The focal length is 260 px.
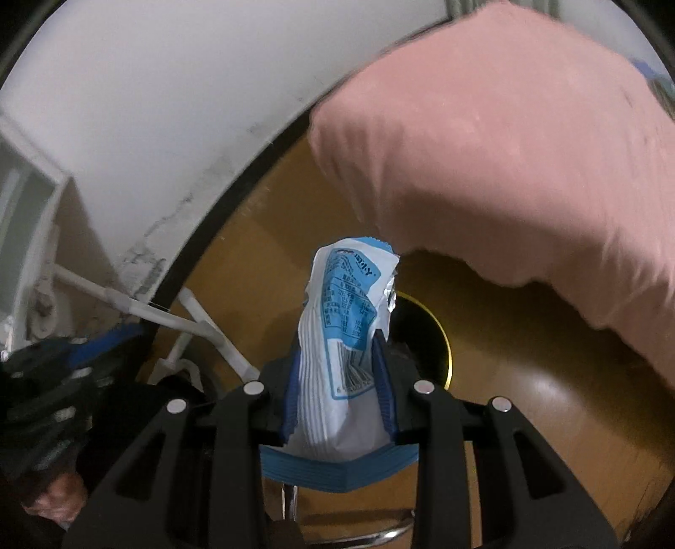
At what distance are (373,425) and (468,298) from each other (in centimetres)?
58.8

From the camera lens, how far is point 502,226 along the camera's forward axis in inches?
10.90

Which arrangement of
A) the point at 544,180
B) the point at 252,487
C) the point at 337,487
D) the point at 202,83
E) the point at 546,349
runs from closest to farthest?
the point at 252,487 → the point at 337,487 → the point at 544,180 → the point at 546,349 → the point at 202,83

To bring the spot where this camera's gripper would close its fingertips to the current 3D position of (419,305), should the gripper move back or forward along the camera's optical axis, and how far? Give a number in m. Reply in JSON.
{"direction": "forward", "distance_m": 0.256}

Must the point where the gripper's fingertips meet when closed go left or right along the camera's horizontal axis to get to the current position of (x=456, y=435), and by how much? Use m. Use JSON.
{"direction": "right", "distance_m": 0.030}

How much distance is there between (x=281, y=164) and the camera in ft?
3.155

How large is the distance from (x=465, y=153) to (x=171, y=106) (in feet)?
2.627

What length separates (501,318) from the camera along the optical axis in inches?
21.37

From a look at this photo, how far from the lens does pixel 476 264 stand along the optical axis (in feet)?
1.269

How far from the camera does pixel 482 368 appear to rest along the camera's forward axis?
517 millimetres

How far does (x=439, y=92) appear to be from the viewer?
1.083 feet

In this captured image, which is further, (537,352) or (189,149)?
(189,149)

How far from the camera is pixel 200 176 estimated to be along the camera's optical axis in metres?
0.758

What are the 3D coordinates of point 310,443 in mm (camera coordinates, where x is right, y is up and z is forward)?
(-11, -61, 81)

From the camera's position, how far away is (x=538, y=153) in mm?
243

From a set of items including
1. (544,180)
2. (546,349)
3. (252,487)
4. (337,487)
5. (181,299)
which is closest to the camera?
(252,487)

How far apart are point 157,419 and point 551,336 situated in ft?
2.416

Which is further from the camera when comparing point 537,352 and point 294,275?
point 294,275

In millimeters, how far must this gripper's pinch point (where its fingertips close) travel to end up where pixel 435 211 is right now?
274

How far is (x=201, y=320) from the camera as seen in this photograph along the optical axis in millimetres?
767

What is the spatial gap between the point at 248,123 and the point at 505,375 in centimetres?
112.1

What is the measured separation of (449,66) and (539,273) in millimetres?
430

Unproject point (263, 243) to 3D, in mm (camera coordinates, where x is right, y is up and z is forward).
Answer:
(-251, 110, 828)

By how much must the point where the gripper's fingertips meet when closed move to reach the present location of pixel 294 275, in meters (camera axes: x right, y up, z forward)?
(-0.133, 0.039, 0.618)

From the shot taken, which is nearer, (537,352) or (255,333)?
(537,352)

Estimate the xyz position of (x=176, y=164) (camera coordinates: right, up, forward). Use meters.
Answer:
(-0.528, 0.362, 0.663)

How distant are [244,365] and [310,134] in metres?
0.598
